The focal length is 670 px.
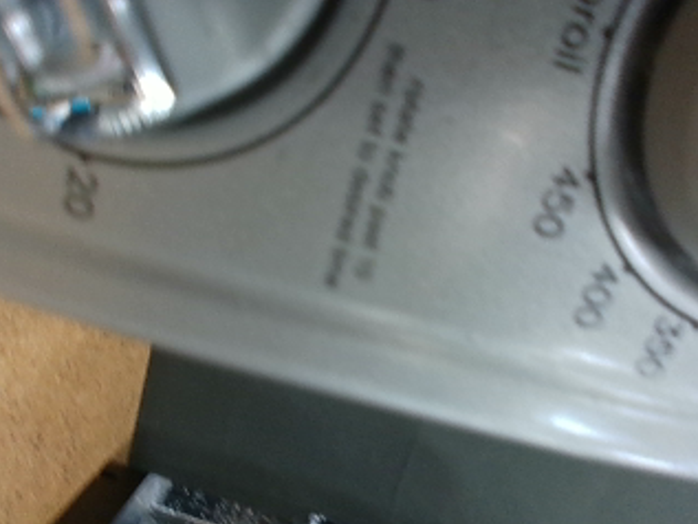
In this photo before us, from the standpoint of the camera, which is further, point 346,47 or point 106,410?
point 106,410

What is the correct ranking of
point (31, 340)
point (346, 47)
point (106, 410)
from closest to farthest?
point (346, 47)
point (31, 340)
point (106, 410)

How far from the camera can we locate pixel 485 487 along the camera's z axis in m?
0.457

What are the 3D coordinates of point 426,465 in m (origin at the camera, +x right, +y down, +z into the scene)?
(0.053, 0.139, 0.460)

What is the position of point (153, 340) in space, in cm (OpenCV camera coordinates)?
(-1.9, 0.7, 6.5)

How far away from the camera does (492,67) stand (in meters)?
0.055

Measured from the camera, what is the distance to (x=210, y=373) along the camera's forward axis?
0.468 metres

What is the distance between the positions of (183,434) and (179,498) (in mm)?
46

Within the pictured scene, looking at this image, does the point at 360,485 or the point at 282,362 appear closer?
the point at 282,362

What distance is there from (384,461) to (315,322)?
0.425m

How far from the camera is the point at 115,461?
466 millimetres

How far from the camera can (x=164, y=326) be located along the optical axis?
0.210 ft

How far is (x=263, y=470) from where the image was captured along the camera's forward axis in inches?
19.24

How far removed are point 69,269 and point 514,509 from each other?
45.2cm

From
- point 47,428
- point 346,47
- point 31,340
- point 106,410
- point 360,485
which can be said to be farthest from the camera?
point 360,485

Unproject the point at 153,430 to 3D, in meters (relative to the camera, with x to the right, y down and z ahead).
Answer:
(-0.141, 0.121, 0.491)

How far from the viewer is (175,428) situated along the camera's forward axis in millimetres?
488

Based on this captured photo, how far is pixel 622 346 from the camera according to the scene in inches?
2.48

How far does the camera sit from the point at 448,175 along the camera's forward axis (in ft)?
0.191

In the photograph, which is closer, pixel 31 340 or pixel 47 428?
pixel 31 340

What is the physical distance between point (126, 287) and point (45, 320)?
27.1cm
